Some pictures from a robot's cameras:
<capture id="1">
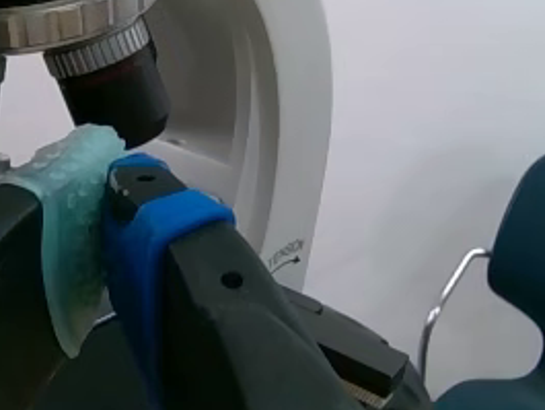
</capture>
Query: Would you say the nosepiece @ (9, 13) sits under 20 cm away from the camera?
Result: Yes.
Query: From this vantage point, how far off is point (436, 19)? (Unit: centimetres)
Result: It's roughly 108.3 cm from the lens.
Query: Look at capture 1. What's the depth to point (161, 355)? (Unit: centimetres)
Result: The camera is 10.2 cm from point (161, 355).
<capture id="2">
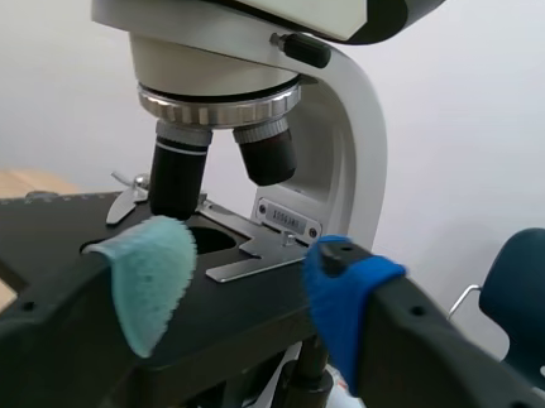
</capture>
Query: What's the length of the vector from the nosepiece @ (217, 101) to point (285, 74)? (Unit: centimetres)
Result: Estimated: 2.8 cm.
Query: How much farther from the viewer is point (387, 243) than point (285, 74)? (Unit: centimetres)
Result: The gap is 97.5 cm.
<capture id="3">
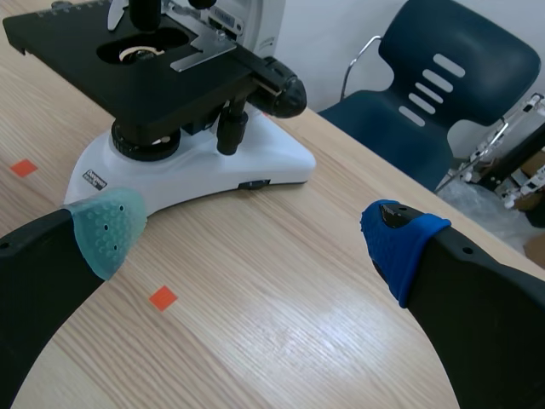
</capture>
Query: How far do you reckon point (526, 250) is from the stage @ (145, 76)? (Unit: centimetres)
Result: I'd say 173.8 cm.
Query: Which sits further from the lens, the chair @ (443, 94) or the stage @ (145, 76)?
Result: The chair is the farther one.
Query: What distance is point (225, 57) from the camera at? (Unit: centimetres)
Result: Somewhere near 27.4 cm.
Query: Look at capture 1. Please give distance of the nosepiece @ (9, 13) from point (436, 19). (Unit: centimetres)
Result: About 99.6 cm, straight-line.
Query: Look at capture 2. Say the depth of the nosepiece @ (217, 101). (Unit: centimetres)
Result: Maybe 18.6 cm.
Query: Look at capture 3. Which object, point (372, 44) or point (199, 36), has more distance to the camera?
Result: Point (372, 44), I'd say.
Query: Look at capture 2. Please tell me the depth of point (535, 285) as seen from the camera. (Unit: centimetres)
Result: Roughly 99.5 cm.
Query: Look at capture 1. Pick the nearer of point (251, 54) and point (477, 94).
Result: The closer one is point (251, 54).
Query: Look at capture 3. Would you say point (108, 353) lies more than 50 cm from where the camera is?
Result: No.
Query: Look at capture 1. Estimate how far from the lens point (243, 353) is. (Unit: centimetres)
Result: Close to 7.8 cm.
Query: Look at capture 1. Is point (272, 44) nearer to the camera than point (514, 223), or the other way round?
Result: Looks like point (272, 44).
